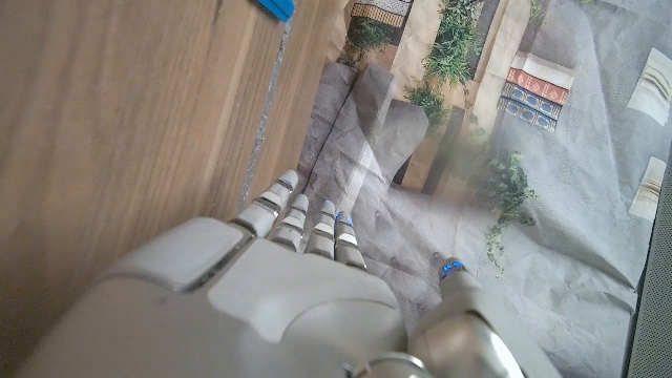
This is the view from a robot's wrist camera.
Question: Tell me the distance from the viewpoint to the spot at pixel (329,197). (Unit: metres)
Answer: 0.531m.

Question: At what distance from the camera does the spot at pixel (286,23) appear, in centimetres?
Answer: 26.6cm.

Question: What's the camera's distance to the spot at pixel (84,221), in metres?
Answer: 0.103m.

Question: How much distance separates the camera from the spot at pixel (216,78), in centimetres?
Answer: 16.9cm.

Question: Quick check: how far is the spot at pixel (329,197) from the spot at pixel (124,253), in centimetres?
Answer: 41.4cm.

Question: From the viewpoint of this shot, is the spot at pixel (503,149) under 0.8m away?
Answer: Yes.

